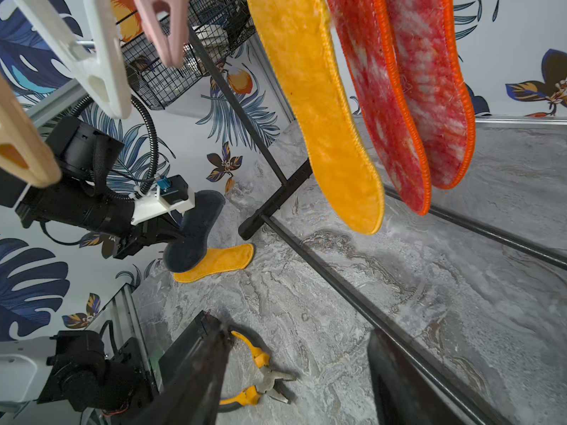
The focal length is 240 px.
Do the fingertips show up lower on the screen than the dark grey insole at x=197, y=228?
yes
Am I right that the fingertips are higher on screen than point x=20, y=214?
no
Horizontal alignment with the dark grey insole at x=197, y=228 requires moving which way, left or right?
left
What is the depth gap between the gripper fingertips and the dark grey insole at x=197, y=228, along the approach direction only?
33.0 cm
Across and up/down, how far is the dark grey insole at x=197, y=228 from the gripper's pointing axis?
19.8 cm left / 15.0 cm down
